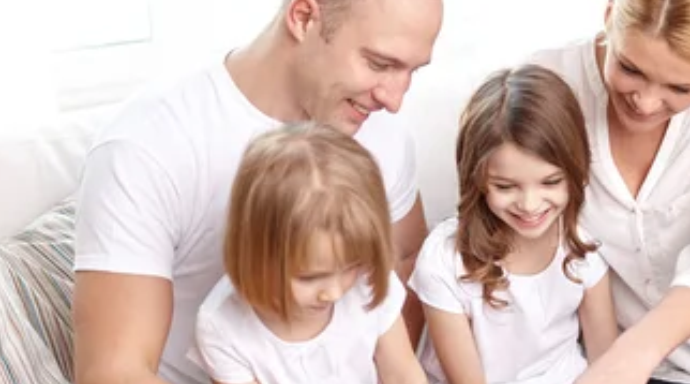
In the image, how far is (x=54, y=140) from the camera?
2147 mm

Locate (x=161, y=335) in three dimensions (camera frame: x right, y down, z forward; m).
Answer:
(-0.21, 0.17, 1.73)

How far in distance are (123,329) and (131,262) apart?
8 centimetres

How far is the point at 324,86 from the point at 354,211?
0.71ft

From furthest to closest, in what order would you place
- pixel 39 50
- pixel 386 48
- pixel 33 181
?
pixel 39 50
pixel 33 181
pixel 386 48

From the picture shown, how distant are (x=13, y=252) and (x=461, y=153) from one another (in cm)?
60

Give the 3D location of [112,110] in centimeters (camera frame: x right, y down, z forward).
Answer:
(-34, -12, 222)

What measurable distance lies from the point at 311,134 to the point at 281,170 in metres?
0.07

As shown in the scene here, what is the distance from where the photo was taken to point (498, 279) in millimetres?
1949

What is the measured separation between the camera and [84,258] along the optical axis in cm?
175

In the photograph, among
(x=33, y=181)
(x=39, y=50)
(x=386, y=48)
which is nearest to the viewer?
(x=386, y=48)

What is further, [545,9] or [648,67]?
[545,9]

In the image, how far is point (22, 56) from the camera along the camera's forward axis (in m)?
2.51

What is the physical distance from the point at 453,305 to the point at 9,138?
68 cm

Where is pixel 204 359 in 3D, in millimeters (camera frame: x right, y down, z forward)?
(-163, 195, 1749)

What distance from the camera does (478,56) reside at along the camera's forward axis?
2.80 meters

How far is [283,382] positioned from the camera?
5.76ft

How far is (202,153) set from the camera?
1827 mm

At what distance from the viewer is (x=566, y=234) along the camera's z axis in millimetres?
1993

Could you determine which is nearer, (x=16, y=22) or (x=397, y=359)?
(x=397, y=359)

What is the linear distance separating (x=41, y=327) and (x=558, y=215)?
69 centimetres

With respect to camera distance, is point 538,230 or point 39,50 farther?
point 39,50

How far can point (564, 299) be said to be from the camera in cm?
200
